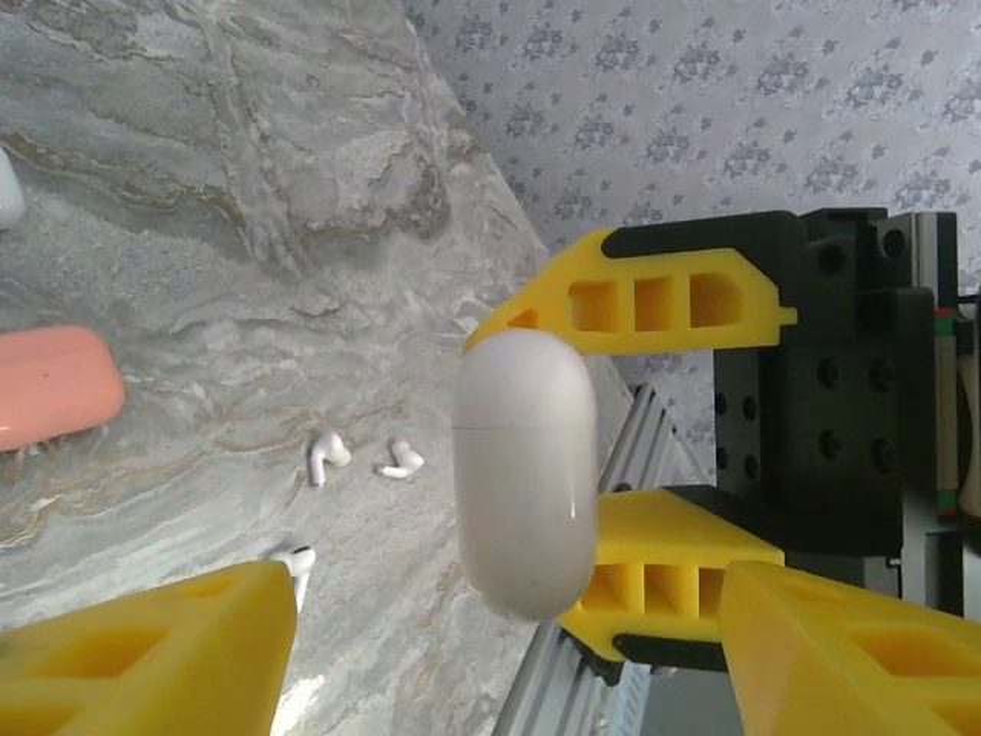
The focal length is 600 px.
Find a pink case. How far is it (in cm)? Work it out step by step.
Position in the image: (54, 385)
Edges: (49, 327), (64, 434)
Apparent size = sqrt((64 - 49)^2 + (434 - 327)^2) = 108 px
True size ≈ 4.4 cm
Distance from the camera = focal length * true size / apparent size = 600 * 4.4 / 108 = 24.4 cm
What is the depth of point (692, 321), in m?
0.128
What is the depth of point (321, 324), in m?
0.387
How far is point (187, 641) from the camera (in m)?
0.064
